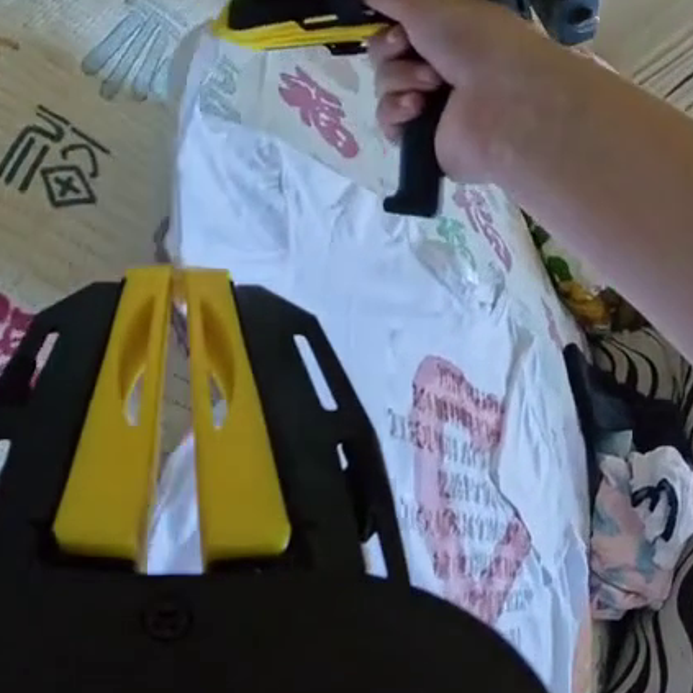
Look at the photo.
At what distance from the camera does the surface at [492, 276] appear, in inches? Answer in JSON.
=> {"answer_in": 34.8}
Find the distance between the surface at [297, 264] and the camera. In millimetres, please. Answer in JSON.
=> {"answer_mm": 433}
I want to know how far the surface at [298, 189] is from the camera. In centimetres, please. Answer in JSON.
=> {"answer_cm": 48.9}
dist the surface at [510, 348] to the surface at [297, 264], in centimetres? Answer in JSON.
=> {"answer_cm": 50.3}
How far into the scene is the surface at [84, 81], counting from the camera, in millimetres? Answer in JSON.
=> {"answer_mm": 298}
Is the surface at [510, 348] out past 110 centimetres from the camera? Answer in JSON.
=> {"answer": false}
